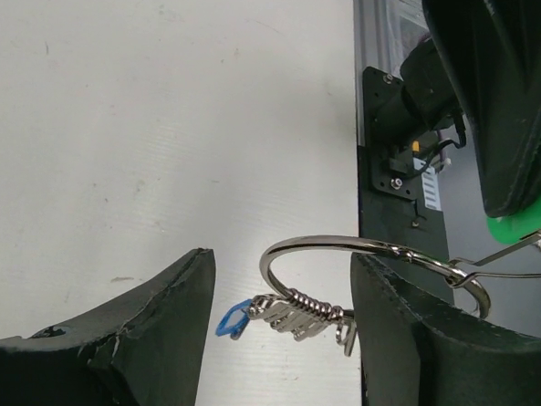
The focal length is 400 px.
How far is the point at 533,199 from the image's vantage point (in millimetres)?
103

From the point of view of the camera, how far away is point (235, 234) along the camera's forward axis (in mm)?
378

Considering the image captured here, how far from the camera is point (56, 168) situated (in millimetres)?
337

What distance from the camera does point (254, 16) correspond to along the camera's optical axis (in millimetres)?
505

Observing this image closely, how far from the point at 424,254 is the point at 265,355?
0.785 ft

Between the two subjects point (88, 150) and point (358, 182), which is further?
point (358, 182)

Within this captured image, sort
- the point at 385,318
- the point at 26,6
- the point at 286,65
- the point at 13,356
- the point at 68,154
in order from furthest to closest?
the point at 286,65 > the point at 26,6 > the point at 68,154 > the point at 385,318 > the point at 13,356

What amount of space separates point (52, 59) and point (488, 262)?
0.543m

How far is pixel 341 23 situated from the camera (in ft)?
1.889

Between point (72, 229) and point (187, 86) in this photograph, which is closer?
point (72, 229)

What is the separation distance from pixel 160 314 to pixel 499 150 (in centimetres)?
10.1

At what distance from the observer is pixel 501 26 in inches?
4.05

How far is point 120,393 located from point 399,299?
6.2 centimetres

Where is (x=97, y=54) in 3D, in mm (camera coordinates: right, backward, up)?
(-170, -395, 146)

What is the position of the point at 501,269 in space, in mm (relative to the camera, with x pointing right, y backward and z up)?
(314, -521, -91)

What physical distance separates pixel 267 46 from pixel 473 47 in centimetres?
40.8

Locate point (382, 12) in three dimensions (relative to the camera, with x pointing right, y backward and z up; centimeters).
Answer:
(17.9, -62.6, 30.4)

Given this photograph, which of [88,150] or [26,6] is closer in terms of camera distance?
[88,150]

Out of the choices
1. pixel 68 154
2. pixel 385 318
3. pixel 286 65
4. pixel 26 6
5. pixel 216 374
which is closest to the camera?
pixel 385 318

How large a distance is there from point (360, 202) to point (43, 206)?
319mm

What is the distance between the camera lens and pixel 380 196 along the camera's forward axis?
474mm

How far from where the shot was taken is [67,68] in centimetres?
37.7

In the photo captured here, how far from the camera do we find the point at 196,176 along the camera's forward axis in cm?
38.6
